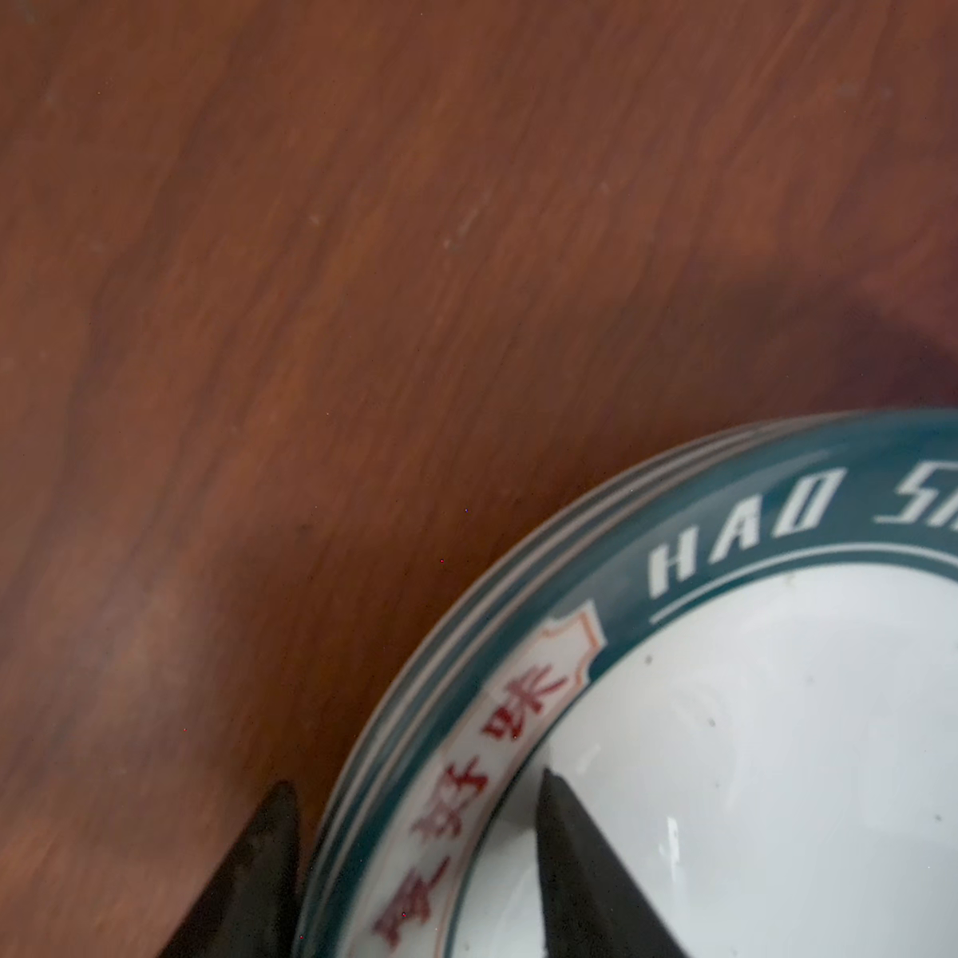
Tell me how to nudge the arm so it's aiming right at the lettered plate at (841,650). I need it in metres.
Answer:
Right: 0.081 m and up: 0.018 m
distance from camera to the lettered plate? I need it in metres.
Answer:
0.102 m
